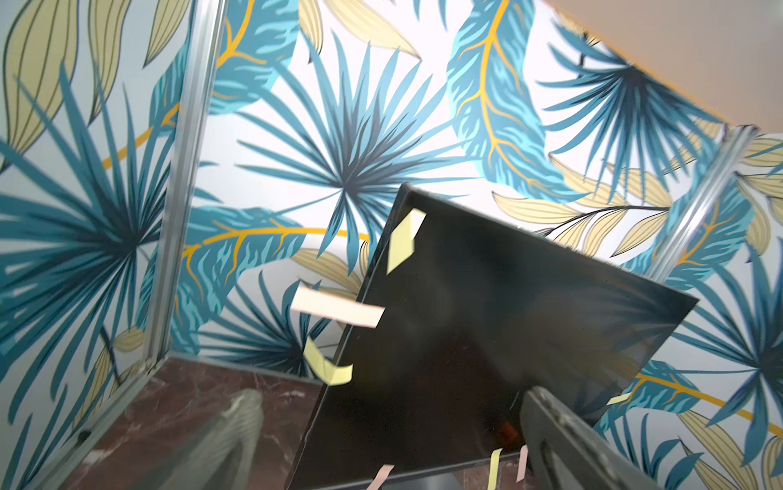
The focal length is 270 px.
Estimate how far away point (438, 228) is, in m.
0.229
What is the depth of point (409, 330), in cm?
26.7
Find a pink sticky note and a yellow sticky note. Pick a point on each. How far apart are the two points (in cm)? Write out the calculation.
Pink sticky note: pixel (384, 470), depth ≈ 35.7 cm
Yellow sticky note: pixel (401, 240), depth ≈ 22.1 cm
Offset in the image plane ≈ 27.9 cm
Depth offset = 35.7 − 22.1 = 13.6 cm
Distance = √(offset in the image plane² + depth offset²) = √(27.9² + 13.6²) = 31.0 cm
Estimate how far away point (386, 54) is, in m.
0.553
